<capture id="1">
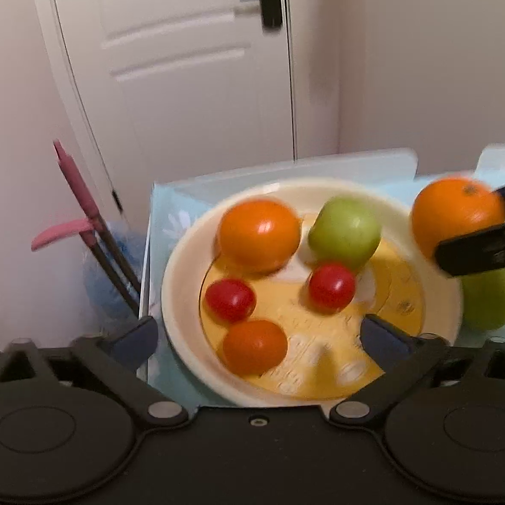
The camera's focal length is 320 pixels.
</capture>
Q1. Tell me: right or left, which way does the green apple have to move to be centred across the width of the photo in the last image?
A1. Left

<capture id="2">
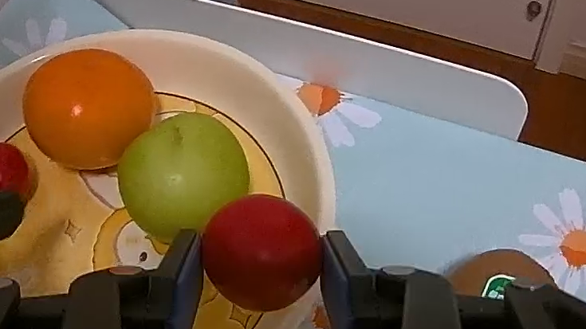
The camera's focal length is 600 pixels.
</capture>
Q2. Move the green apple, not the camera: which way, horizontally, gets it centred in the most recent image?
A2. Right

